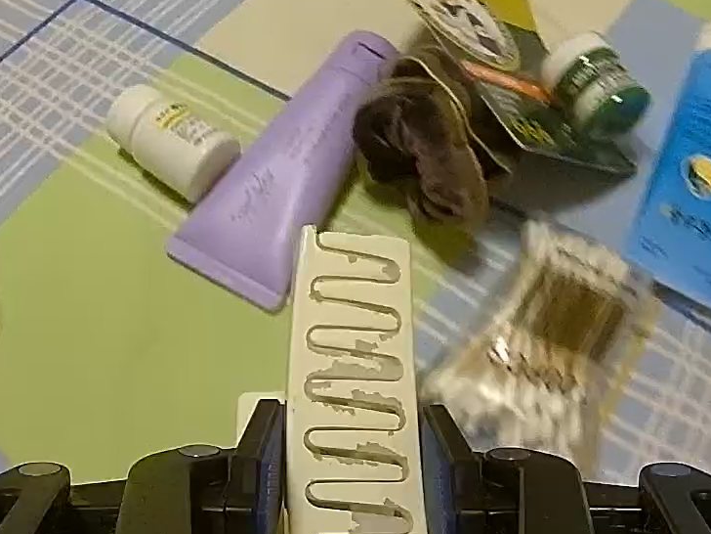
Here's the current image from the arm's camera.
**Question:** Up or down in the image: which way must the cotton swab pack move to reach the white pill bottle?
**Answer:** Up.

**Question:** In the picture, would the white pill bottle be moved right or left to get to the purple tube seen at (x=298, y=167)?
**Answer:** Right.

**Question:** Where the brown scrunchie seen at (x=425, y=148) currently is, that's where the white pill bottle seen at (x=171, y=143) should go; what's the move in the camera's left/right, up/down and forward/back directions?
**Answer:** 0.082m to the right, 0.005m down and 0.022m back.

